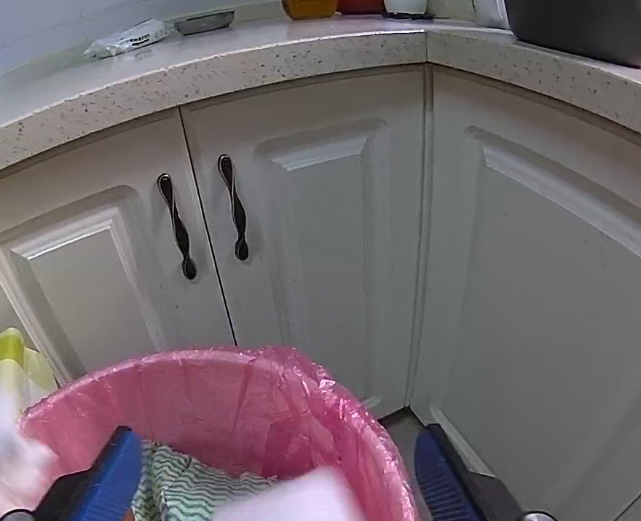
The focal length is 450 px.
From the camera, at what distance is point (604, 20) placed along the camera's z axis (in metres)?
0.307

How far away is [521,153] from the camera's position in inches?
17.04

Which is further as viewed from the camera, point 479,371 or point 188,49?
point 479,371

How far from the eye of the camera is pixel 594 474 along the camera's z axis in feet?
1.397

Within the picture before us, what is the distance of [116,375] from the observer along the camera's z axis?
238 millimetres

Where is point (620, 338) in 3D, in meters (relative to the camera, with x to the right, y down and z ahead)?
(0.297, 0.065, 0.366)

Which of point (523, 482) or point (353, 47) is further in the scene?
point (523, 482)

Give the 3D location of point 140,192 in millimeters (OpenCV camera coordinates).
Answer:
(-180, -72, 426)

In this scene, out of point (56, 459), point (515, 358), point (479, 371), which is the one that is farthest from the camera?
point (479, 371)

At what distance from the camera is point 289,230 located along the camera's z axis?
0.537m

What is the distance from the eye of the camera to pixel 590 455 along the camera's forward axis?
430mm

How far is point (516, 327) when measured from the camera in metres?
0.519

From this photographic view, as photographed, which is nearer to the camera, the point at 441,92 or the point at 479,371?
the point at 441,92

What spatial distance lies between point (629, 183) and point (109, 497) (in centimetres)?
41.2

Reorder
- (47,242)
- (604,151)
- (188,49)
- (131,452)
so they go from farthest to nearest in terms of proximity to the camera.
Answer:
(188,49) > (47,242) > (604,151) > (131,452)

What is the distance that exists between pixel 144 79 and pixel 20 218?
0.604ft

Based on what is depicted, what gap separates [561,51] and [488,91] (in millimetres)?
100

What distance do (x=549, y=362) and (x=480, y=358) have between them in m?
0.146

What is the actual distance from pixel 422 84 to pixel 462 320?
330 mm

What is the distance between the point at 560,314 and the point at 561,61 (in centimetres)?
26.5

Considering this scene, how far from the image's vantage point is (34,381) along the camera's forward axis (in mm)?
369

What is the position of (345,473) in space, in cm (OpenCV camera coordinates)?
(1.5, 11.1, 21.8)

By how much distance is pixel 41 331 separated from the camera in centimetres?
43.5
